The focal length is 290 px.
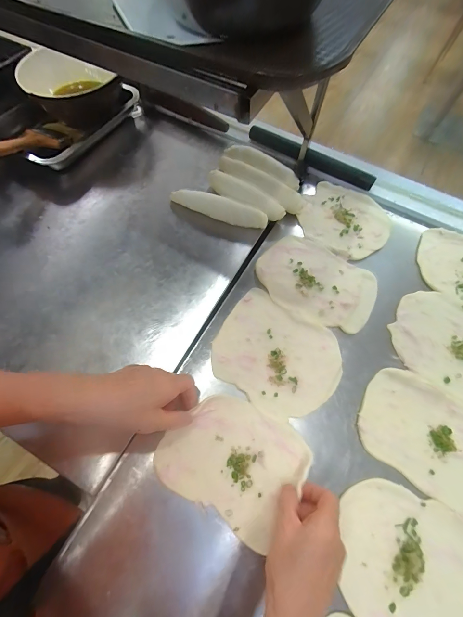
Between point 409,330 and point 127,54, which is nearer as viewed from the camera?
point 127,54

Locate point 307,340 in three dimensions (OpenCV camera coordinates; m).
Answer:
(0.105, 0.045, 0.394)

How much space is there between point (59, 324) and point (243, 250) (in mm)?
288

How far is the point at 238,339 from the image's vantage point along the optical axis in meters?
0.39

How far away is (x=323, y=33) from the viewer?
266 millimetres

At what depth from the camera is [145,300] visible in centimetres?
41.6

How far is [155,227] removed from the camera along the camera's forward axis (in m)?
0.47

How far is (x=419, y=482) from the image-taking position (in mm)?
328

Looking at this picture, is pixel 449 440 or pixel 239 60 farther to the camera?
pixel 449 440

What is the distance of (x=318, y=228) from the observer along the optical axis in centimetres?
47.6

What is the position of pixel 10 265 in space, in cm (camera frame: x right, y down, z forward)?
(-32.7, -6.3, 42.3)

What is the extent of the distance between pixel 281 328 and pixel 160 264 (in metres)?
0.21

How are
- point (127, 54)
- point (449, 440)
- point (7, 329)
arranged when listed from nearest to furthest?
point (127, 54) → point (449, 440) → point (7, 329)

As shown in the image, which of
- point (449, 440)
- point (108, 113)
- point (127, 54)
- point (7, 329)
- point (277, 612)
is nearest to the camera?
point (277, 612)

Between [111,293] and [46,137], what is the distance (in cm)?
33.5

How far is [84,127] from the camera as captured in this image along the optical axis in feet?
1.75

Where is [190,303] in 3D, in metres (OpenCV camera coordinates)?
(-0.060, -0.007, 0.420)

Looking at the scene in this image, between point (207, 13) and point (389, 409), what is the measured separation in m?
0.45

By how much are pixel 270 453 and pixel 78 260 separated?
389mm

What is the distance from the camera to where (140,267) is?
17.24 inches

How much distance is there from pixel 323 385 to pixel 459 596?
23.6 centimetres

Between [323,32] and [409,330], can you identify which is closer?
[323,32]

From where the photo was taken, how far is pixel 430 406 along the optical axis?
36.2cm
